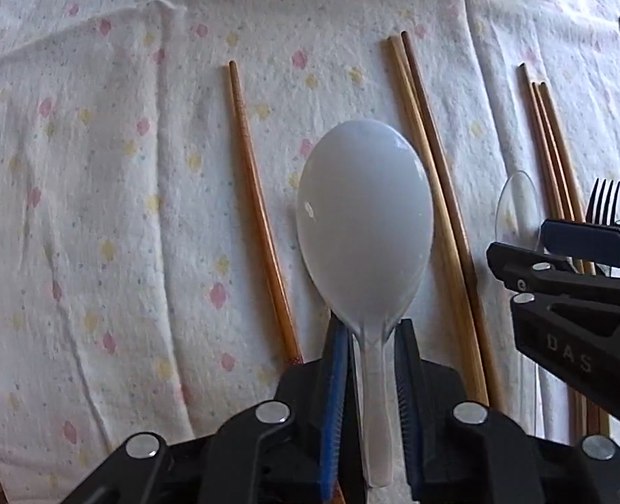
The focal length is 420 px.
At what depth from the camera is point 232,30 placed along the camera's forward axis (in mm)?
201

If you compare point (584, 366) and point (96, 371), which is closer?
point (584, 366)

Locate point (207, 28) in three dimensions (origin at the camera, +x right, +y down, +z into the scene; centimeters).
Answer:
(-5.9, -11.9, 20.0)

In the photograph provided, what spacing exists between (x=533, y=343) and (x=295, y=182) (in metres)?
0.127

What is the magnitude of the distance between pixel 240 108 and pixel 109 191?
0.076 metres

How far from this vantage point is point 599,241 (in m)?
0.158

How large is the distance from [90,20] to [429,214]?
0.220 metres

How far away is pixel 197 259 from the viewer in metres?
0.188

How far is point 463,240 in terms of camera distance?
0.196 metres

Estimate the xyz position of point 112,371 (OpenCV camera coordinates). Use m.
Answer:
(-0.095, 0.057, 0.179)

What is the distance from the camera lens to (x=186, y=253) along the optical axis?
188 mm

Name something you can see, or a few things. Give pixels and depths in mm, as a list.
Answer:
- white plastic rice paddle [366,220]: 121 mm
- white cloth [114,138]: 190 mm

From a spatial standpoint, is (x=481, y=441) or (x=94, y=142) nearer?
(x=481, y=441)

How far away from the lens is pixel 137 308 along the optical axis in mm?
182

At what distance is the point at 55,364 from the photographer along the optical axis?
17.6 cm

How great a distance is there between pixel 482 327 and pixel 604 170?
133 mm

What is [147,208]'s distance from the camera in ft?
0.616

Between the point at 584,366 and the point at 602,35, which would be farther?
the point at 602,35
